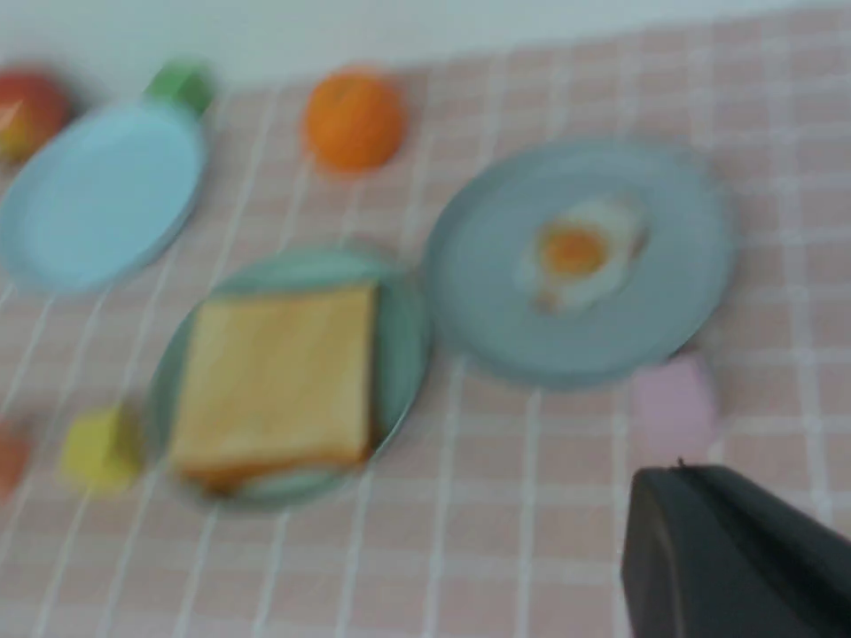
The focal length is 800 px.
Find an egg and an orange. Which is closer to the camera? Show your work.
Egg: pixel (581, 251), depth ≈ 50.7 cm
Orange: pixel (353, 113), depth ≈ 56.3 cm
Depths: 50.7 < 56.3
Closer to the camera: egg
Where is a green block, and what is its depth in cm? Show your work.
Pixel: (180, 85)
Edge pixels: (156, 75), (212, 95)
Apparent size = sqrt((212 - 156)^2 + (95 - 75)^2) = 59 px
True size ≈ 4.9 cm
Depth = focal length * true size / apparent size = 800 * 4.9 / 59 = 66.4 cm
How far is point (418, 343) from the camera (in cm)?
50.4
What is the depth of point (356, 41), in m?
0.652
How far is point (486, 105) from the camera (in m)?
0.612
